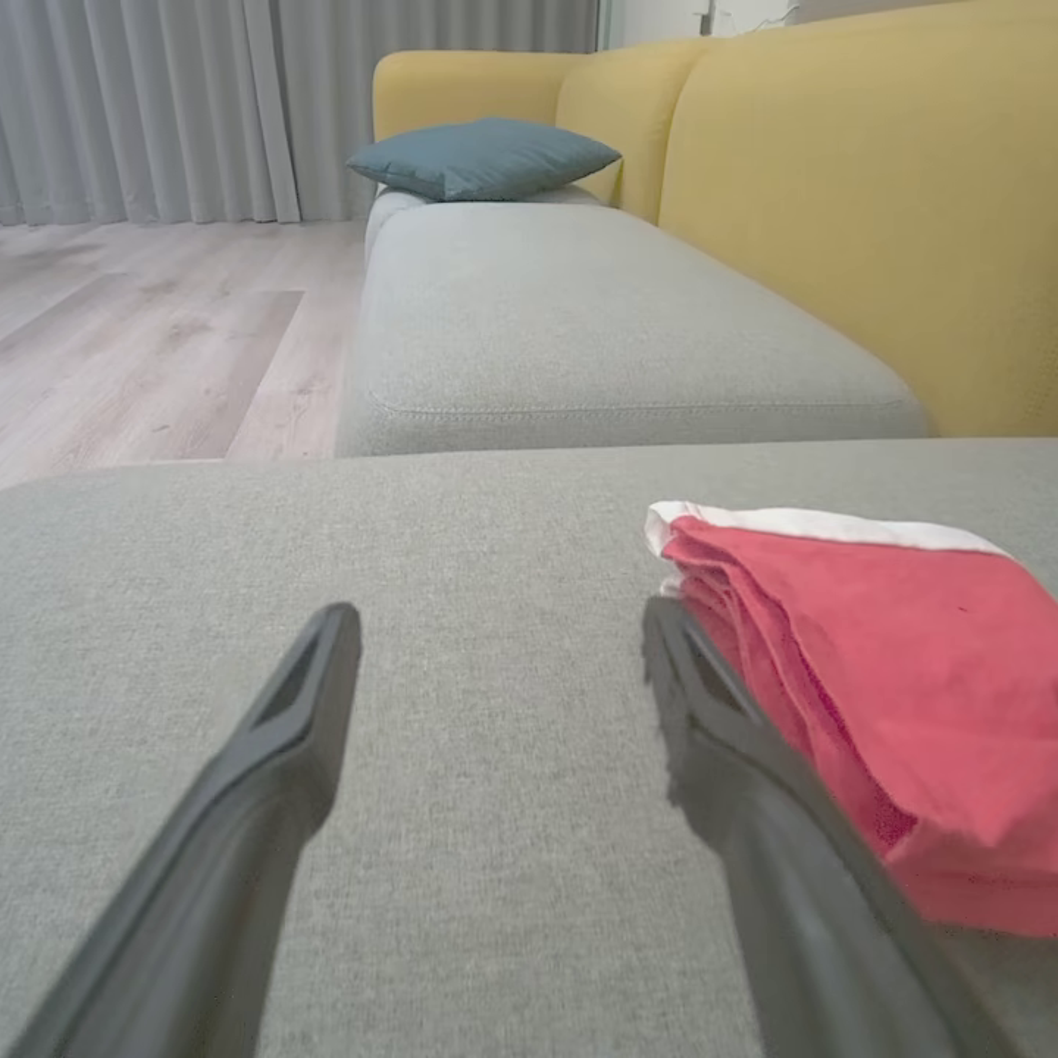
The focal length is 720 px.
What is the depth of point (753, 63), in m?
1.129
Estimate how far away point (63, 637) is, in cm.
29.8
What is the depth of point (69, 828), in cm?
22.2
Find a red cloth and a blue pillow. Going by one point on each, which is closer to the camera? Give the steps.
Red cloth: pixel (1042, 813), depth ≈ 16.1 cm
Blue pillow: pixel (492, 159), depth ≈ 154.8 cm
Compare the depths: 16.1 < 154.8
Closer to the camera: red cloth
